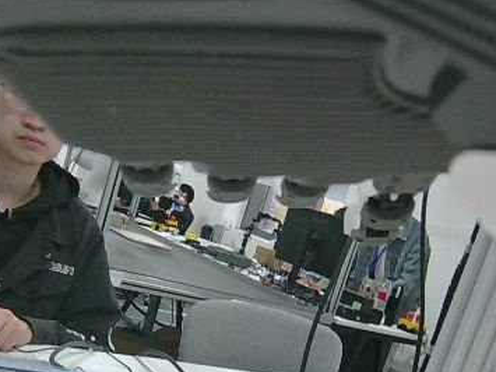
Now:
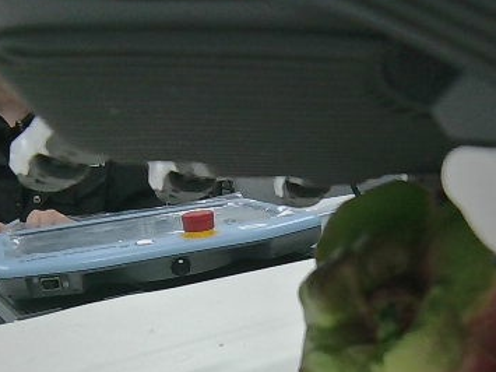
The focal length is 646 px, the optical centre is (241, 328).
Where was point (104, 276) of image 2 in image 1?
out of view
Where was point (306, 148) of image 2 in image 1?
on the gripper
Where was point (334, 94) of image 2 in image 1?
on the gripper
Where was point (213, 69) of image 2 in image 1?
on the gripper
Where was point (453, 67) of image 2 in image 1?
on the gripper
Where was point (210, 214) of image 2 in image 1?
out of view
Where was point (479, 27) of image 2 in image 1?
on the gripper
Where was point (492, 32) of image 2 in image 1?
on the gripper
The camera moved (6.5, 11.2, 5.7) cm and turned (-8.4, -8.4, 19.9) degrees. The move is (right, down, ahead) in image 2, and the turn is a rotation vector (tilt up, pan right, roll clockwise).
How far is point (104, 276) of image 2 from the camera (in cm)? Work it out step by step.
In image 1: out of view, so can't triangulate
Estimated depth ≈ 53.6 cm
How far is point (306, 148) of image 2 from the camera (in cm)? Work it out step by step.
In image 1: it moves with the camera, so can't triangulate
Estimated depth ≈ 9.4 cm
